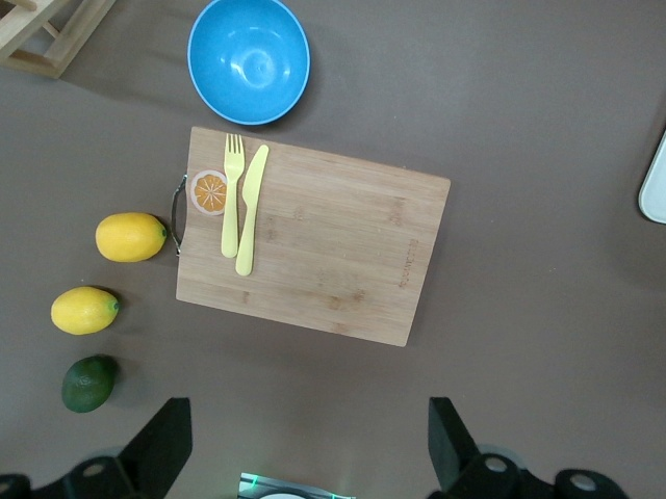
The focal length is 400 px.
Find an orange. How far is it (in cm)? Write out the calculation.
Position in the image: (206, 187)
Edges: (205, 213), (210, 169)
Size in the image = sqrt((210 - 205)**2 + (213 - 169)**2) = 44 px
True size ~ 5.6 cm
Depth = focal length * true size / size in the image = 400 * 5.6 / 44 = 50.9 cm
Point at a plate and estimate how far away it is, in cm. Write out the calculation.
Position in the image: (248, 51)
Edges: (188, 62), (309, 62)
Size in the image = 309 - 188 = 121 px
True size ~ 13.4 cm
Depth = focal length * true size / size in the image = 400 * 13.4 / 121 = 44.3 cm
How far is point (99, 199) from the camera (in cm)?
53.8
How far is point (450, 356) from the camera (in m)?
0.577
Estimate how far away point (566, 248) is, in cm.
52.9
